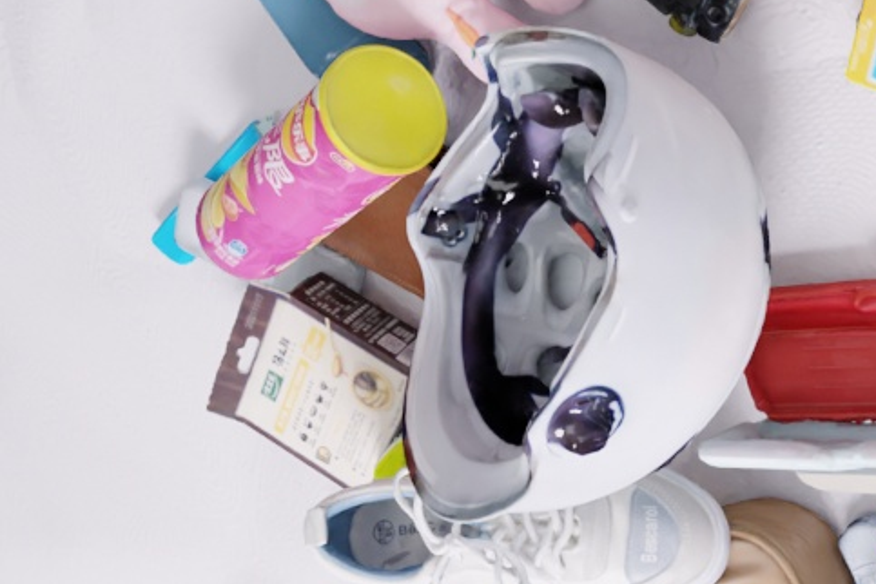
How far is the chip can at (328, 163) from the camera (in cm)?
94.6
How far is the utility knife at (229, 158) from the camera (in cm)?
110.7
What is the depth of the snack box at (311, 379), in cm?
106.6
